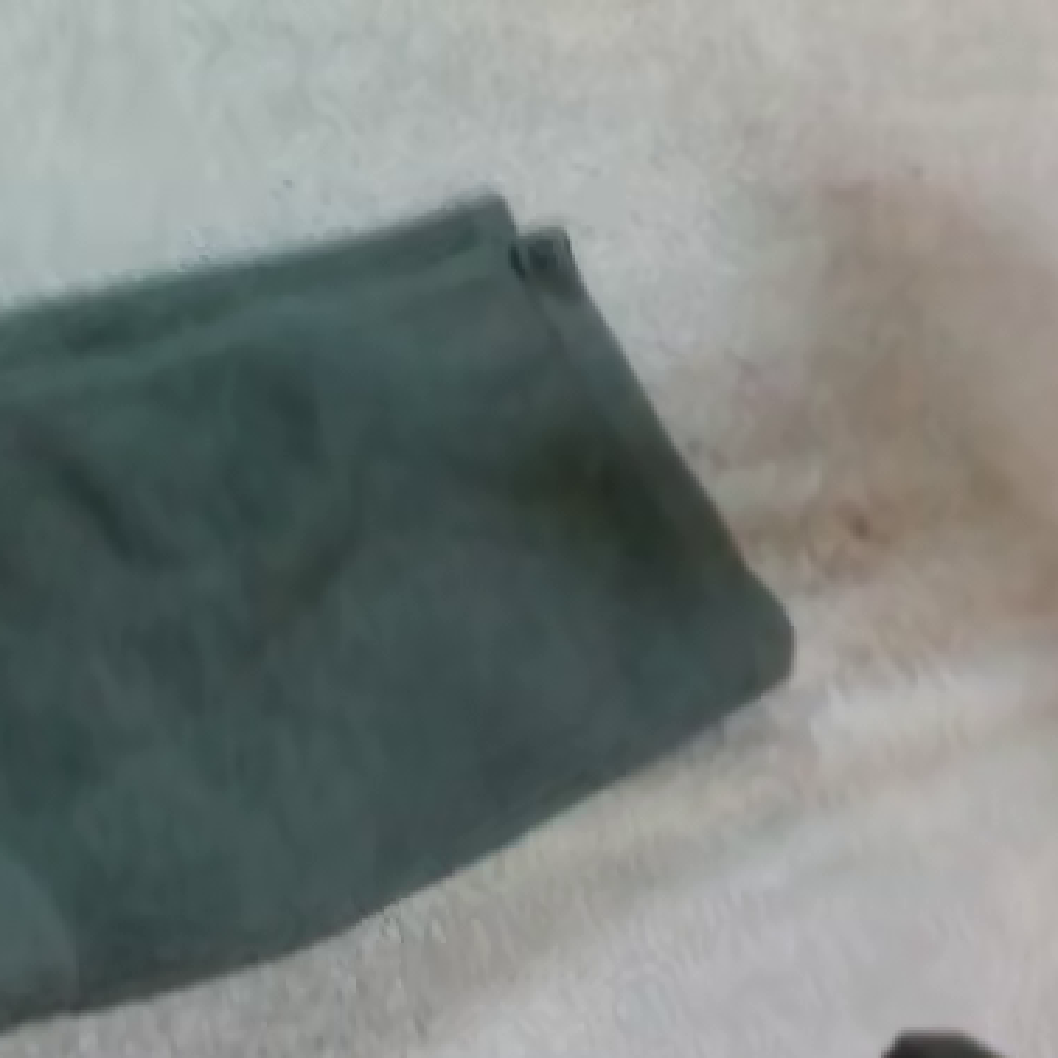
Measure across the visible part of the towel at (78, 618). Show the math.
Real size ≈ 14.8 cm
Opposite edges: (3, 316), (170, 986)
Size in pixels = √((170 - 3)² + (986 - 316)²) = 690 px
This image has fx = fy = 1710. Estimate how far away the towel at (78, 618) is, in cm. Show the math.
Distance from the camera = focal length × real size / size in pixels = 1710 × 14.8 / 690 = 36.7 cm
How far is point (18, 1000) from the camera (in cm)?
33.4
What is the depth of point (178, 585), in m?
0.38
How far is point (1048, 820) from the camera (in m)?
0.50
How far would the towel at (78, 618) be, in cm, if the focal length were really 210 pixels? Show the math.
Distance from the camera = focal length × real size / size in pixels = 210 × 14.8 / 690 = 4.5 cm
